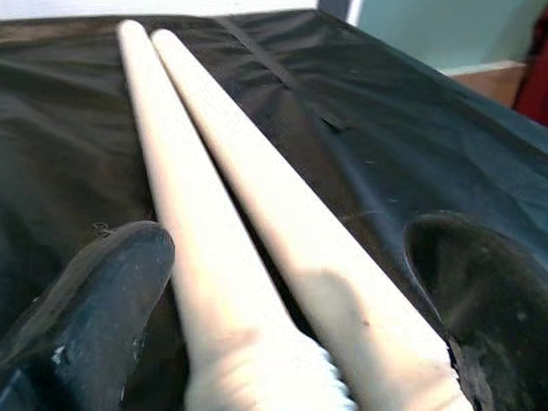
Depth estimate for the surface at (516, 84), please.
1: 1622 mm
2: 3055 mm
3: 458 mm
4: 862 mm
4
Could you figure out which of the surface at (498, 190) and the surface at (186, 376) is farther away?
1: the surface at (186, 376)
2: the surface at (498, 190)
2
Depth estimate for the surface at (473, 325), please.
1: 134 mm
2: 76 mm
2
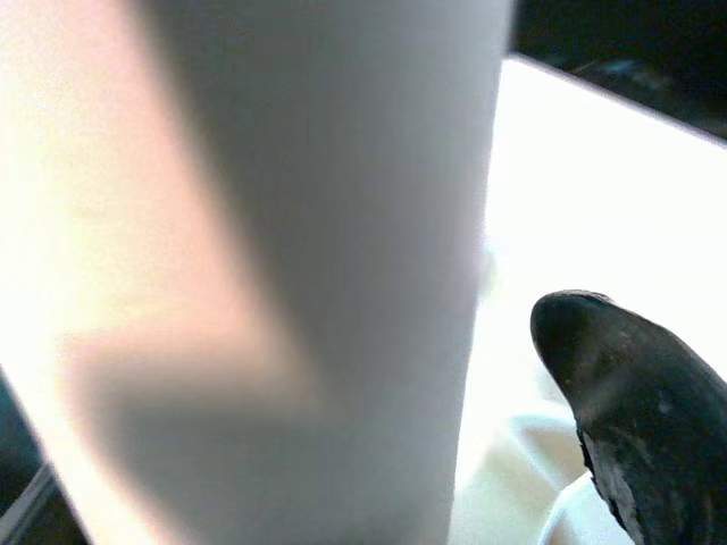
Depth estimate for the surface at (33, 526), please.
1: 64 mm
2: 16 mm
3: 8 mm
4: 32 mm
1
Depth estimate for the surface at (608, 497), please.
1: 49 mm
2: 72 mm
2
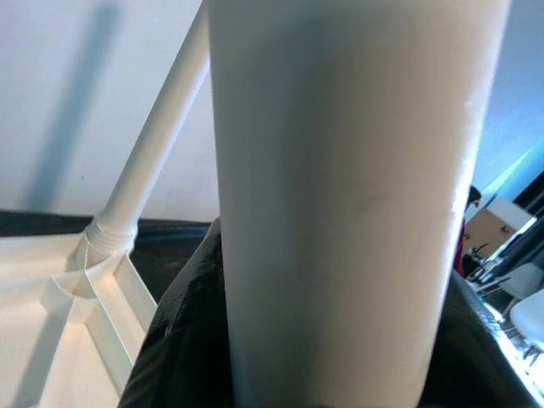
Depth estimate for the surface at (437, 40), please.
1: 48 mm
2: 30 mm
1
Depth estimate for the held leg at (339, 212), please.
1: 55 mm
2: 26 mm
1
